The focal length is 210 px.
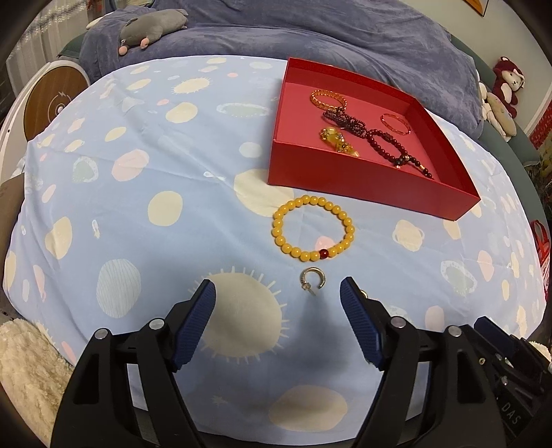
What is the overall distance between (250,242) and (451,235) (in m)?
0.228

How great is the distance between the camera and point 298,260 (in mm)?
155

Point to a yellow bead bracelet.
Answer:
(313, 231)

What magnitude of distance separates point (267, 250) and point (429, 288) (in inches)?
6.06

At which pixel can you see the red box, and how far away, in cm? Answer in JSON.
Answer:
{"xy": [362, 175], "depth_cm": 16.1}

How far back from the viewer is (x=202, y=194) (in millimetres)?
172

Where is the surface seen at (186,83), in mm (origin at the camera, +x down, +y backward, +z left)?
(-236, -276, 151)

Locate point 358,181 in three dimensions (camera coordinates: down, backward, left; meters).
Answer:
(-0.036, -0.168, -0.070)

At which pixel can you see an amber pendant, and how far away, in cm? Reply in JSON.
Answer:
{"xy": [340, 142], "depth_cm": 21.1}

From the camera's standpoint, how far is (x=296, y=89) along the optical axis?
28.7 cm

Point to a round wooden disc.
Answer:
[51,100]

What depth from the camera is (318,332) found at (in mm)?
130

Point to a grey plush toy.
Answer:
[151,29]

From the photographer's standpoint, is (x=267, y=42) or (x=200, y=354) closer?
(x=200, y=354)

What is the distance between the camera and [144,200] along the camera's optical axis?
16.2cm

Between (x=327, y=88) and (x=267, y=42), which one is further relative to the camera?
(x=267, y=42)

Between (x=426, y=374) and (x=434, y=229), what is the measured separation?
152 mm

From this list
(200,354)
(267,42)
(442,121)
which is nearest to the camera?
(200,354)

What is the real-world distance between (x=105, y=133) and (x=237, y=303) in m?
0.286

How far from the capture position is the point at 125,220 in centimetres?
15.0

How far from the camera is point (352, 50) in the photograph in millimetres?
678

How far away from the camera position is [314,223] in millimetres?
172

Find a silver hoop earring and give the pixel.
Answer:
(313, 281)
